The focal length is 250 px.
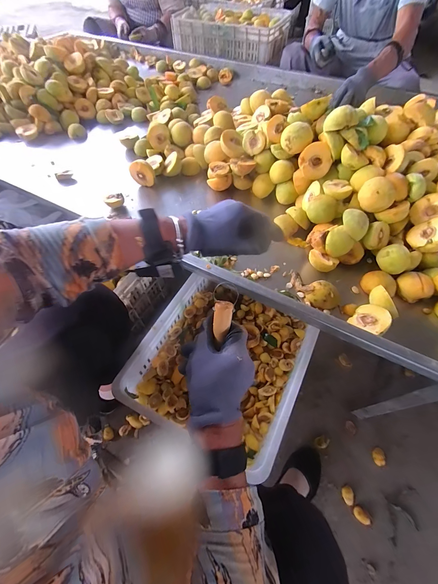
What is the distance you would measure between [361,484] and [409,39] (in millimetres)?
1516

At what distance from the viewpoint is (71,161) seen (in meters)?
0.95

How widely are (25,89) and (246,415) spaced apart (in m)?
1.28

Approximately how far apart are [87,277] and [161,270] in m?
0.10

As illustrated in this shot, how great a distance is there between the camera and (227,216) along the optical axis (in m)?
0.34

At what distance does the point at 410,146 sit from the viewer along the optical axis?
55.5cm

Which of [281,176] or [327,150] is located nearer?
[327,150]

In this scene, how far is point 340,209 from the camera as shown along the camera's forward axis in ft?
1.87

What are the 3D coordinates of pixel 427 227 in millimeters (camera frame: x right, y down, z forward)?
(420, -130, 510)

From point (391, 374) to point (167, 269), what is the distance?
0.66 m

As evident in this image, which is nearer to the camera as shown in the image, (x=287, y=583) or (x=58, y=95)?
(x=287, y=583)

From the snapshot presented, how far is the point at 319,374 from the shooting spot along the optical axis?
839 millimetres

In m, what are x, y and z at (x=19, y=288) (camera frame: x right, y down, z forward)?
(-0.214, -0.004, 0.272)

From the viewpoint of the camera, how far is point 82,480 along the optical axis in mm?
229

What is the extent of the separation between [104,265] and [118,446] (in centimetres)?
65.9

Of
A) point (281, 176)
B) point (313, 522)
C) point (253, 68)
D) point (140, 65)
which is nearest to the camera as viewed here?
point (313, 522)

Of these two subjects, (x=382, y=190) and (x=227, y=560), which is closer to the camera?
(x=227, y=560)

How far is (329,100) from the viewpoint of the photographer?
1.924ft

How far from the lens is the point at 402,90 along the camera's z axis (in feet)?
3.50

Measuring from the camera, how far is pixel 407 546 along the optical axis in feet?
2.10

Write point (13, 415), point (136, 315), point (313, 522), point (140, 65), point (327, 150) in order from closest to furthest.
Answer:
point (13, 415), point (313, 522), point (327, 150), point (136, 315), point (140, 65)

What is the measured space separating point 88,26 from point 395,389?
2.24 m

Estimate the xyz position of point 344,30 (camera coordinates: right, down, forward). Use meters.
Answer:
(0.570, -1.181, 1.144)
